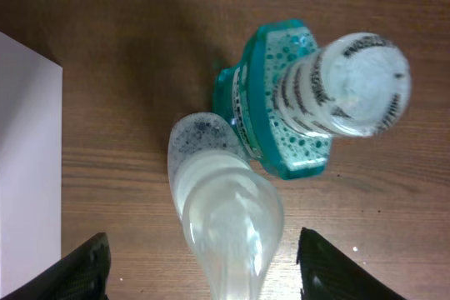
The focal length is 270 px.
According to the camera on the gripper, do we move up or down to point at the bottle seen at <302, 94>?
up
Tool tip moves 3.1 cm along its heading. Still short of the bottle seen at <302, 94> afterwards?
no
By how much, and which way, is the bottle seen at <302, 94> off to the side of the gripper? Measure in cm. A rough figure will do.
right by 4
